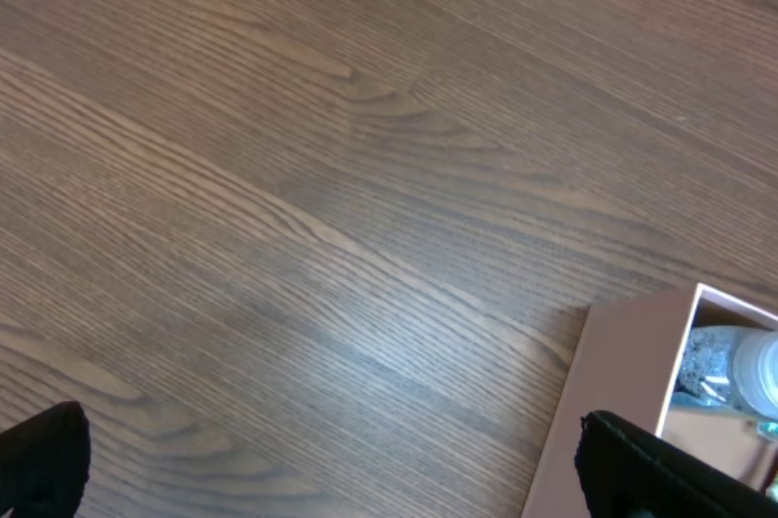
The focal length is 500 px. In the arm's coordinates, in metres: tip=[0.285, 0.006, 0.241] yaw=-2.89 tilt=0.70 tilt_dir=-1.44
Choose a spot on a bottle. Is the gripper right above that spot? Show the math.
Bottle: pixel (752, 371)
Where the gripper would land: (297, 389)
Error right in the picture ≈ 0.217 m
Error up in the picture ≈ 0.013 m
Picture right, in the arm's axes = (cos(yaw), sin(yaw)) = (cos(-2.89), sin(-2.89)) = (-0.969, -0.249)
Picture up, in the arm's axes = (-sin(yaw), cos(yaw)) = (0.249, -0.969)
Move = error right × picture right + error up × picture up = 0.217 × (-0.969, -0.249) + 0.013 × (0.249, -0.969) = (-0.207, -0.067) m
New position = tip + move = (0.285, 0.006) + (-0.207, -0.067) = (0.078, -0.061) m
Length of the move = √((-0.207)² + (-0.067)²) = 0.218 m
Lined up (within 0.02 m)? 0.218 ≥ 0.02, so no
